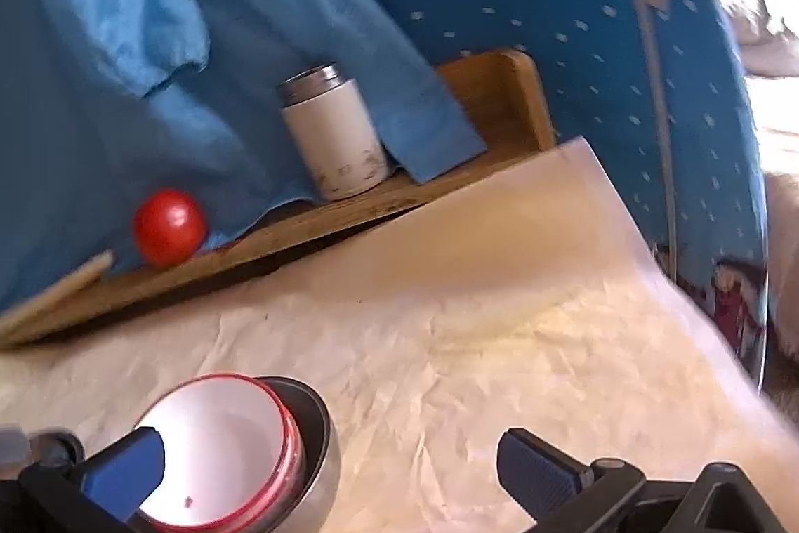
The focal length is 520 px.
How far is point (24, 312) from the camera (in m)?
0.54
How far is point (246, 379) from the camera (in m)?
0.26
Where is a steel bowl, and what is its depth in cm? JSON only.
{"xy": [318, 472], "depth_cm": 21.1}
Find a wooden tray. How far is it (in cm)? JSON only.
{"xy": [325, 234], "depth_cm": 41.9}
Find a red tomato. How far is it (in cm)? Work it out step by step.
Pixel: (168, 228)
Edges: (137, 249), (200, 208)
Apparent span = √((200 − 137)² + (249 − 208)²) = 75 px
True span ≈ 7.0 cm
Depth = focal length × true span / apparent span = 520 × 7.0 / 75 = 48.5 cm
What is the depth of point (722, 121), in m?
0.33
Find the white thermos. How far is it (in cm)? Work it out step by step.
Pixel: (335, 142)
Edges: (297, 149), (368, 116)
Apparent span = √((368 − 297)² + (149 − 116)²) = 78 px
True span ≈ 6.6 cm
Depth = focal length × true span / apparent span = 520 × 6.6 / 78 = 44.0 cm
